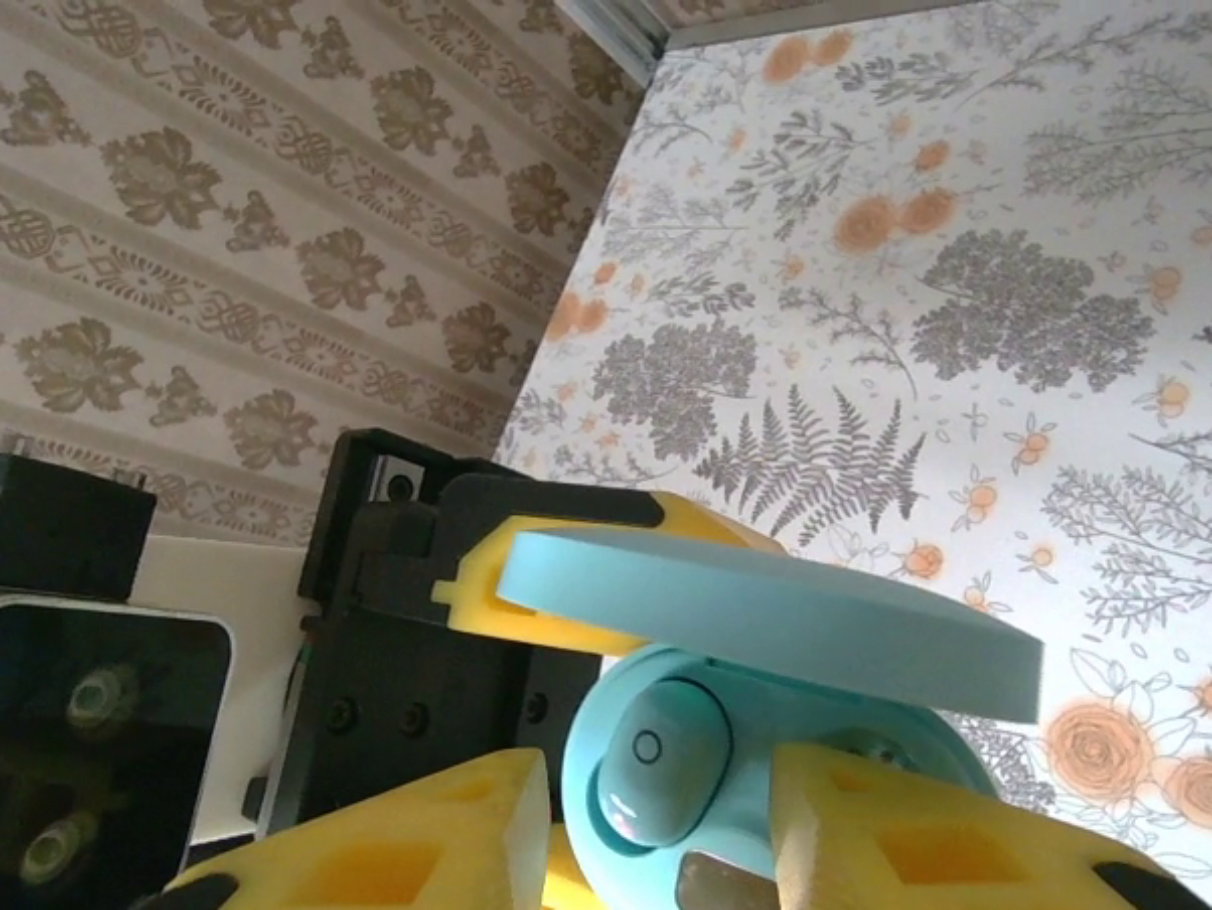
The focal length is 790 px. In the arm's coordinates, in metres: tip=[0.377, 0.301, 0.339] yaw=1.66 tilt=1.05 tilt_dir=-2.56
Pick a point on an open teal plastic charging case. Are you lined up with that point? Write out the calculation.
Open teal plastic charging case: pixel (766, 615)
Spot straight below the gripper: (694, 784)
Error right in the picture ≈ 0.023 m
Error up in the picture ≈ 0.013 m
Picture right, in the arm's axes = (cos(yaw), sin(yaw)) = (cos(1.66), sin(1.66)) = (-0.089, 0.996)
Picture up, in the arm's axes = (-sin(yaw), cos(yaw)) = (-0.996, -0.089)
Move = error right * picture right + error up * picture up = 0.023 * (-0.089, 0.996) + 0.013 * (-0.996, -0.089) = (-0.015, 0.022) m
Goal = tip + move = (0.377, 0.301) + (-0.015, 0.022) = (0.362, 0.323) m
Length of the move = sqrt((-0.015)^2 + 0.022^2) = 0.027 m
Lined up (within 0.02 m)? 0.027 >= 0.02, so no
